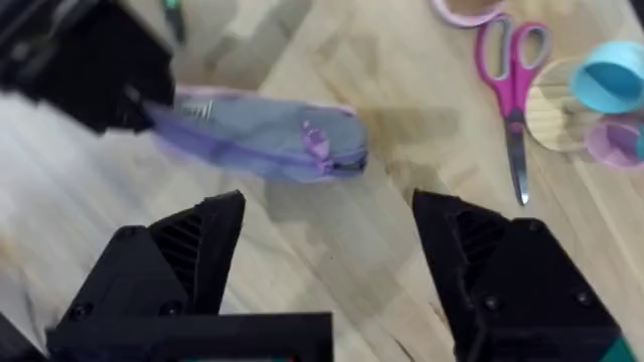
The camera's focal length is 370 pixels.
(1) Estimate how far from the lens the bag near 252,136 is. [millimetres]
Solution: About 299 mm.
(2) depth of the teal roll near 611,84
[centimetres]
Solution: Estimated at 32.3 cm.
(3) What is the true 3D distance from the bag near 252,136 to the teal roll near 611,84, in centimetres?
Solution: Around 31.5 cm, point to point.
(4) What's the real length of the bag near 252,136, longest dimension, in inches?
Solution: Looks like 7.1 in.
